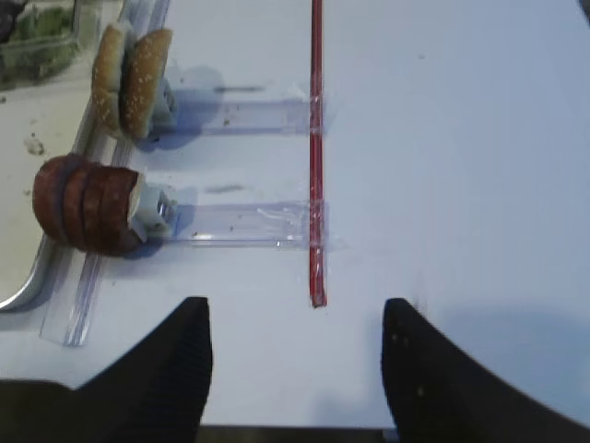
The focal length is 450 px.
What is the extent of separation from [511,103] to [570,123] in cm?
4.9

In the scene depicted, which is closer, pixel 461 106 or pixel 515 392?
pixel 515 392

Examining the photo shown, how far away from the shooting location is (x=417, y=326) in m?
0.099

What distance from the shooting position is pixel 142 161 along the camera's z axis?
1.253 ft

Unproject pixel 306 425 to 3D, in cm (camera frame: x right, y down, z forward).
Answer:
(0.5, 13.4, 27.9)

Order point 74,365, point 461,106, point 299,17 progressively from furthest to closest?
1. point 299,17
2. point 461,106
3. point 74,365

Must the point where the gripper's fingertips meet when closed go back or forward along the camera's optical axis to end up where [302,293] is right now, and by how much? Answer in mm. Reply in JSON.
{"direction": "forward", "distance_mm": 200}

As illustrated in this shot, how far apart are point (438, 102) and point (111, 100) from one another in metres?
0.269

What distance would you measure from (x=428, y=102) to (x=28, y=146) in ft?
1.148

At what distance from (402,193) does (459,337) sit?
0.114 m

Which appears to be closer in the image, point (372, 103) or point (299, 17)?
point (372, 103)

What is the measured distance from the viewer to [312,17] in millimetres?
464

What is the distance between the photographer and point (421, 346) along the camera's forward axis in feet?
0.295

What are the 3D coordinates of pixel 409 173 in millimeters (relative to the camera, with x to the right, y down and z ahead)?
(91, -28, 364)

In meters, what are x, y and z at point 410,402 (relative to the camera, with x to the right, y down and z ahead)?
(0.024, 0.041, 0.095)

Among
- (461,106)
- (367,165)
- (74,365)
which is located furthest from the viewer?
(461,106)

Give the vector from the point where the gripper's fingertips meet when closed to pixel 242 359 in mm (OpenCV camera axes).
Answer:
(-36, 68, 180)

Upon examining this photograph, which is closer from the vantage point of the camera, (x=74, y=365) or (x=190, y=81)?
(x=74, y=365)

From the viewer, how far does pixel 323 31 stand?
45.3cm

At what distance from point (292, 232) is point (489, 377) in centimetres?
26.5

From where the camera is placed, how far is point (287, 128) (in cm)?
39.2

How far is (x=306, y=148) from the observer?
0.381 meters

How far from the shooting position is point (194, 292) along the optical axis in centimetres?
32.3

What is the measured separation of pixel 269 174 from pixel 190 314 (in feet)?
0.887

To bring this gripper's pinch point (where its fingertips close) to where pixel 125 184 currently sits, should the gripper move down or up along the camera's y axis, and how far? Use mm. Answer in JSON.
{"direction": "up", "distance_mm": 49}

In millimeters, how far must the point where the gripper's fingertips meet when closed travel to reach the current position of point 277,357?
192

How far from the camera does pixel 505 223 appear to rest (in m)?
0.338
